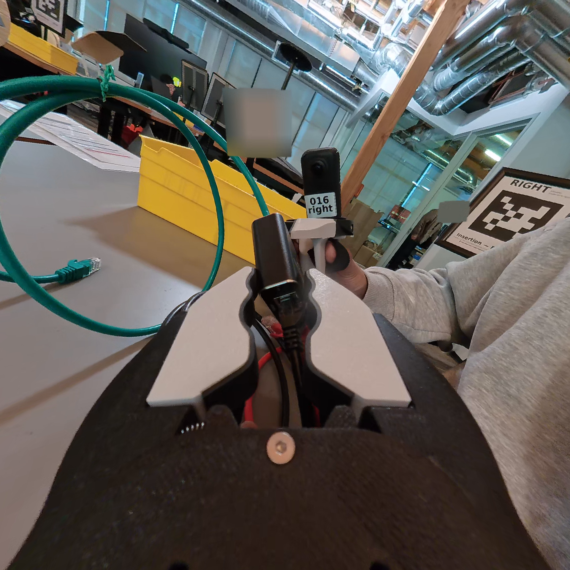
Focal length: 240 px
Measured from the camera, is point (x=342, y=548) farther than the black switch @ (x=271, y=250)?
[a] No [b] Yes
[a]
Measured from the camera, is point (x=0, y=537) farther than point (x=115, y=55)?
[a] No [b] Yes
[a]
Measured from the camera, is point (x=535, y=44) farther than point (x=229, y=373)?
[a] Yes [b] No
[a]
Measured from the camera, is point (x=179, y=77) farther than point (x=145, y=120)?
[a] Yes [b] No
[a]
